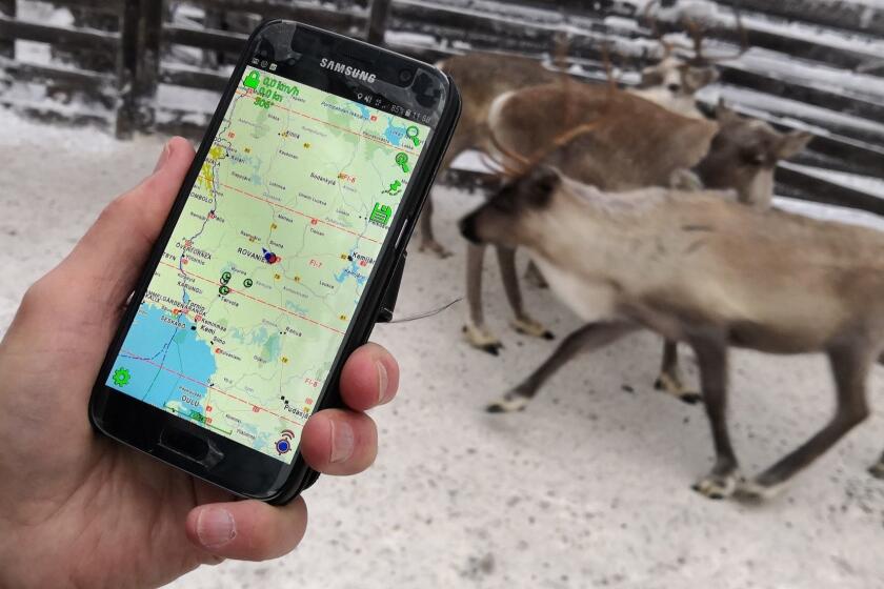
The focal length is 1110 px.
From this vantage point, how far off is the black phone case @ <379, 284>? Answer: approximately 0.342 metres
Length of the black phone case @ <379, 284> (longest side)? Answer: approximately 0.144 metres
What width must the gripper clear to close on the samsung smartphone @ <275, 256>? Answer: approximately 0.070 metres
